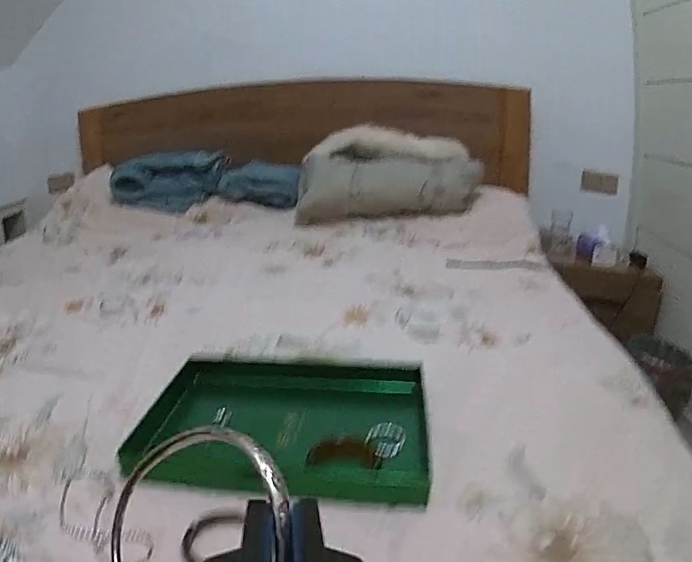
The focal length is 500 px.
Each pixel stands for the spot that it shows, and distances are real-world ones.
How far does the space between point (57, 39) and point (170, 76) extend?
0.670 metres

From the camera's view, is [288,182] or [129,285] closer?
[129,285]

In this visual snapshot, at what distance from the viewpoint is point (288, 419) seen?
533 mm

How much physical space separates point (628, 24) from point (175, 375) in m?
2.076

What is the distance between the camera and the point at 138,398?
56.3cm

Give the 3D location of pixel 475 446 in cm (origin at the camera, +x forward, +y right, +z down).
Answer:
(47.9, 13.7, 16.5)

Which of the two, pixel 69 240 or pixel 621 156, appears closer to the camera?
pixel 69 240

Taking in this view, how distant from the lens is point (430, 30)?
170.0 centimetres

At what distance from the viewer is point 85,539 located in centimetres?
34.1

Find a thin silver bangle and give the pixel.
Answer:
[200, 436]

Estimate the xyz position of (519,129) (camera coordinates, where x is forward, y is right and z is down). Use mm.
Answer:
(1719, 650, -587)

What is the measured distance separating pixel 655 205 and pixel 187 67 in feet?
6.178

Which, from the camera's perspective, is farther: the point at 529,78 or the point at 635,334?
the point at 529,78

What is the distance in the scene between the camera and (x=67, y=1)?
1.780 m

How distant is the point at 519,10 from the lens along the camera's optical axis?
1628mm

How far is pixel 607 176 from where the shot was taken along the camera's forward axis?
1783 mm

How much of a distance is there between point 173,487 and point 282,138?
1.623m

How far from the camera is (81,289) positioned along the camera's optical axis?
38.71 inches
